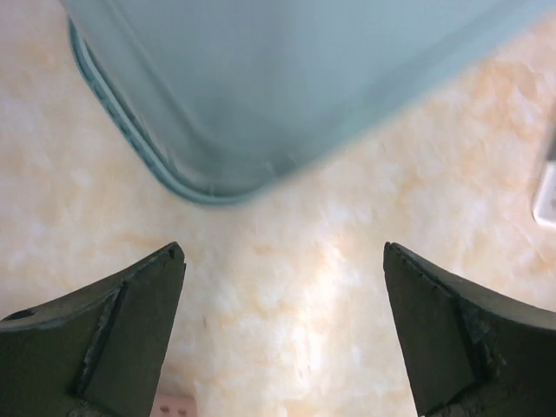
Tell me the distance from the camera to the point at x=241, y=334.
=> 310 millimetres.
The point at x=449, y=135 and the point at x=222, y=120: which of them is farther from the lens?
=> The point at x=449, y=135.
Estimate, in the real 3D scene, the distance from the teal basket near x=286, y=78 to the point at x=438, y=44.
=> 150 millimetres.
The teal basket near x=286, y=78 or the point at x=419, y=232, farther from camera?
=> The point at x=419, y=232.
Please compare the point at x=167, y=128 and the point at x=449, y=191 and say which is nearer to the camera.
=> The point at x=167, y=128.
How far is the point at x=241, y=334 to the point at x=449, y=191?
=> 244 millimetres.
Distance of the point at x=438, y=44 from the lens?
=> 312 millimetres.
